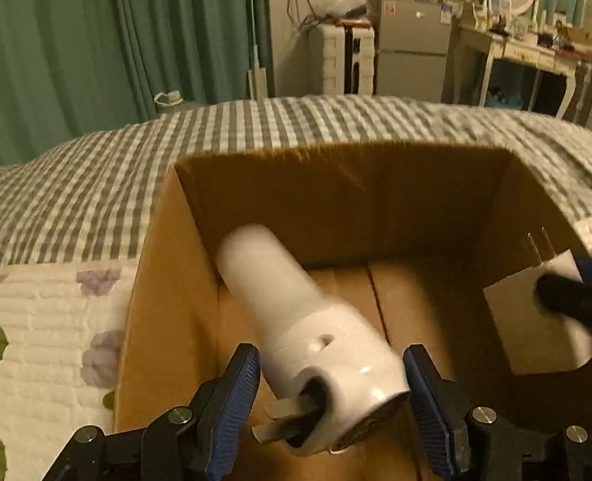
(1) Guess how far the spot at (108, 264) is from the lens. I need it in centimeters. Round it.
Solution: ~25 centimetres
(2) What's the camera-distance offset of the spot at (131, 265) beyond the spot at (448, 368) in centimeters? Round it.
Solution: ~6 centimetres
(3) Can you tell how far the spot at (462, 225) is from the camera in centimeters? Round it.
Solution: ~23 centimetres
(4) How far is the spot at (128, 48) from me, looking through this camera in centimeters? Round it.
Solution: ~160 centimetres
